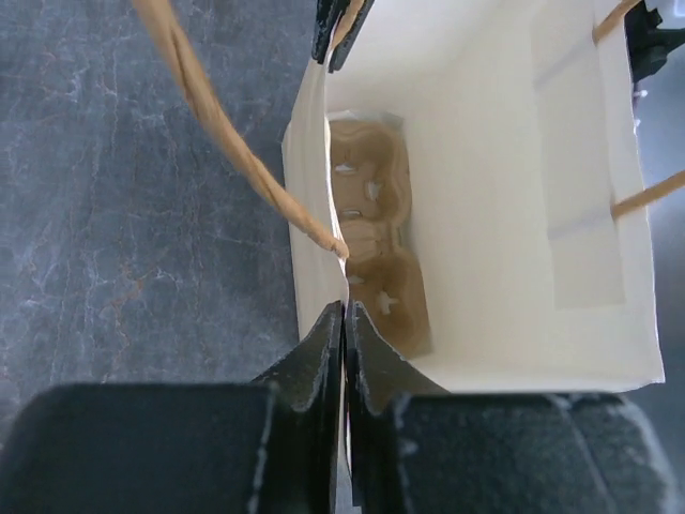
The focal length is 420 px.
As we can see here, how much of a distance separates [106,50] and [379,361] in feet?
1.377

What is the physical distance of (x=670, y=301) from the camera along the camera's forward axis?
504 millimetres

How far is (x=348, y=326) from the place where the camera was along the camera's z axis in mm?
118

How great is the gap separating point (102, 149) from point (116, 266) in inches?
4.11

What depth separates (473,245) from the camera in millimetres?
306

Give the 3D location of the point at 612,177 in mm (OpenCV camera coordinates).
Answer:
(133, -41, 209)

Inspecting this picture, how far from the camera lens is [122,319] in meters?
0.357

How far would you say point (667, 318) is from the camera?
0.501 metres

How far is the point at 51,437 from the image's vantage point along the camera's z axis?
0.031 meters

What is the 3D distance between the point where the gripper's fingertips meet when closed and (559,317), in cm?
15.0

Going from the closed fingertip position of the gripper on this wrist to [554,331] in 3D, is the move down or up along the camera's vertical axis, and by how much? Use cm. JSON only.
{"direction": "down", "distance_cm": 2.3}

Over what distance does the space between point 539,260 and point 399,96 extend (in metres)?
0.182

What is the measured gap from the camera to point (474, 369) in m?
0.300

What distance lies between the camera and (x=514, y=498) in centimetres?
2.9

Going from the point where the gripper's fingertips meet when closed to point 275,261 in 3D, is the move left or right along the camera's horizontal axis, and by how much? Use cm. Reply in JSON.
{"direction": "left", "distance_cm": 6.7}

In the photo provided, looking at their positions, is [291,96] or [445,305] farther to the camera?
[291,96]

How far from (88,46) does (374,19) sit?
0.912 ft

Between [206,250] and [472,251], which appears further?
[206,250]

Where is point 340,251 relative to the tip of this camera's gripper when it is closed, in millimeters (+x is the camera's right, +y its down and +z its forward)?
(-1, -21, 4)

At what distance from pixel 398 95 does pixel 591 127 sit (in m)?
0.169

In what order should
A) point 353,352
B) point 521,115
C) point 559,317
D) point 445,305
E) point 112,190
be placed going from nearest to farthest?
point 353,352 < point 559,317 < point 521,115 < point 445,305 < point 112,190

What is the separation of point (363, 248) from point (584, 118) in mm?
196

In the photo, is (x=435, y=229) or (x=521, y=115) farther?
(x=435, y=229)

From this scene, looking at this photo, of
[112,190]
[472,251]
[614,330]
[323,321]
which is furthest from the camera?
[112,190]

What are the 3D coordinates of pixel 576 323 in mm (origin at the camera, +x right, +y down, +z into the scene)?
(124, 36, 226)

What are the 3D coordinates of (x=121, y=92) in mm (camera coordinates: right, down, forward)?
(-205, -150, 375)

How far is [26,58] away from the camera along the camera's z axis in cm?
35.9
